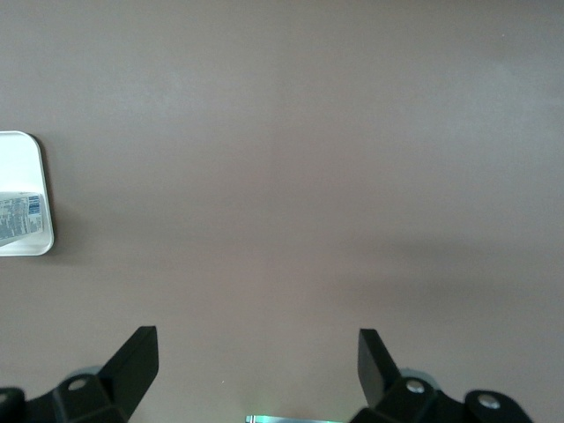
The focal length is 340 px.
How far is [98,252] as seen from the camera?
623mm

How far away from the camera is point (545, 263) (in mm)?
601

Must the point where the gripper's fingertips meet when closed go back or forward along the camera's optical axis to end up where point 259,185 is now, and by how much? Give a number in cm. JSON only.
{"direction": "forward", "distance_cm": 42.7}

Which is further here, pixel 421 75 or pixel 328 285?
pixel 328 285

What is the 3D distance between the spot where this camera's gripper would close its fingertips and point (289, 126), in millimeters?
456

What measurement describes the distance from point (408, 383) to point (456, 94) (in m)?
0.567

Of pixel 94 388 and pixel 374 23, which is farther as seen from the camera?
pixel 374 23

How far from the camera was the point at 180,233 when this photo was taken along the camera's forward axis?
61.1cm

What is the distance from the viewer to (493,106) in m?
0.555

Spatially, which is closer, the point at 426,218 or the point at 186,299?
the point at 426,218

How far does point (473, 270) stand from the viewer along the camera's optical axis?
1.992 ft

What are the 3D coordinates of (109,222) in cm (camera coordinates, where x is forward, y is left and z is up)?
(61.2, 31.4, -1.7)

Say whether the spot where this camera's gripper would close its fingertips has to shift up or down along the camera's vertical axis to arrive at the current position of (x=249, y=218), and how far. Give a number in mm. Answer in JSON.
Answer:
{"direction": "up", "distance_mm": 51}

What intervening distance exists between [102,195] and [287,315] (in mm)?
399

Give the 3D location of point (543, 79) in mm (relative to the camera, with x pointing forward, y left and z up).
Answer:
(545, -418, 215)

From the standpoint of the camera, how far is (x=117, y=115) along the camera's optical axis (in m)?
0.576

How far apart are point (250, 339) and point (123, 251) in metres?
0.287

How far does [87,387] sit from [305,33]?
565mm

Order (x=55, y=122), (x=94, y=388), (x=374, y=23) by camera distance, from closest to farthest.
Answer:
(x=94, y=388) < (x=374, y=23) < (x=55, y=122)

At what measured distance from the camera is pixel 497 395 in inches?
3.81

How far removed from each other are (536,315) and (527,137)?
324 millimetres

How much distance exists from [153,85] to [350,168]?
358 millimetres

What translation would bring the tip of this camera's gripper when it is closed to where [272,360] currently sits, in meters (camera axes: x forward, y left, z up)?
(0.489, 0.011, -0.225)

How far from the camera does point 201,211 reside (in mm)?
603

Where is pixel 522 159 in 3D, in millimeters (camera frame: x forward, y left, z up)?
(569, -401, 89)

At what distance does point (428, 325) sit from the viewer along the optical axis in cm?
62.9

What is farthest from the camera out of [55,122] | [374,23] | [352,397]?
[352,397]
